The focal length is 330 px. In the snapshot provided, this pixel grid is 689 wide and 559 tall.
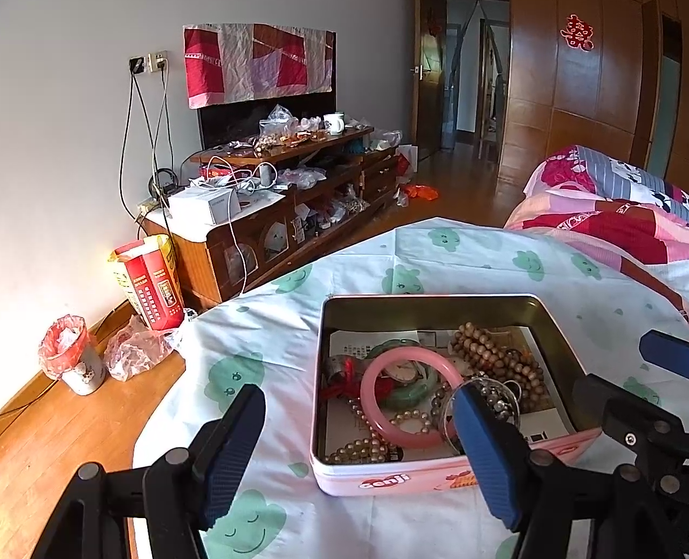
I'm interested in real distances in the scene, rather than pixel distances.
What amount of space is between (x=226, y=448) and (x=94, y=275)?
1.374m

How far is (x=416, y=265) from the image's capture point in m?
0.386

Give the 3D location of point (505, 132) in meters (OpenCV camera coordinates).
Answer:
(1.437, -1.365, 2.540)

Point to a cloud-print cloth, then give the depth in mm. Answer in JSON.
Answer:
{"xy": [300, 541], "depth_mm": 144}

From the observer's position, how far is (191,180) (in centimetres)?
122.9

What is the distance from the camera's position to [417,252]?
406 millimetres

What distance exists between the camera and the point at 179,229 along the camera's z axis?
104.5 centimetres

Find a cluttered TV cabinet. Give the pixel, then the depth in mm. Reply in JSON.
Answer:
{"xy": [273, 207], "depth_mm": 1190}

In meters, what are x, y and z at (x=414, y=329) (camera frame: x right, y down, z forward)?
(0.065, 0.046, 0.299)

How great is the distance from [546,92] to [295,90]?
2.149m

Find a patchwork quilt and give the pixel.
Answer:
(650, 234)

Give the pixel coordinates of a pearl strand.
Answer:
[359, 452]

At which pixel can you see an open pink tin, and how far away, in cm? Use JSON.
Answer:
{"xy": [386, 479], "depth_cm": 16.0}

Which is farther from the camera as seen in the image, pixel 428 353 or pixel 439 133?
pixel 439 133

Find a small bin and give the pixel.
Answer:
(70,355)

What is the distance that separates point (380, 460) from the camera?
191mm

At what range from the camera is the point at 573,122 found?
208.1cm

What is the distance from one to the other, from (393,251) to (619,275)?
337mm

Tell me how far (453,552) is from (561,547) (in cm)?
15.0

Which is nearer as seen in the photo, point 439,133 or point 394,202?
point 394,202

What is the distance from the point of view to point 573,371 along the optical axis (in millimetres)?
207

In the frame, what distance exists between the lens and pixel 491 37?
2.967 metres

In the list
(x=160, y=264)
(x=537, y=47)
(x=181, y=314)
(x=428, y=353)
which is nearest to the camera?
(x=428, y=353)
